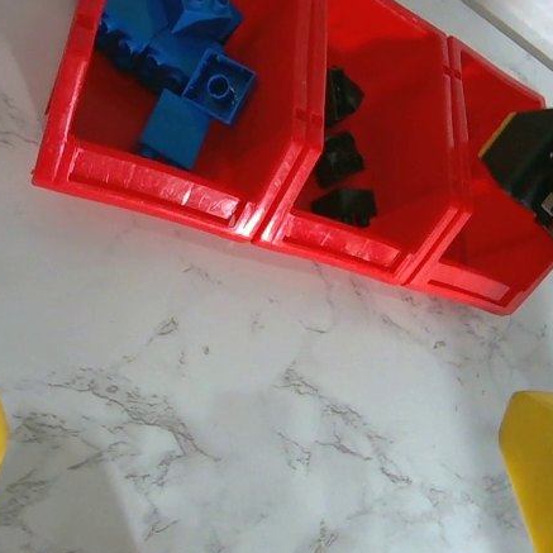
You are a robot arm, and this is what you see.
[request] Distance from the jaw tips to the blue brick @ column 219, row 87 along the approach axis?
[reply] ~9.0in
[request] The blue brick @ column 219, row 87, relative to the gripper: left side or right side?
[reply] left
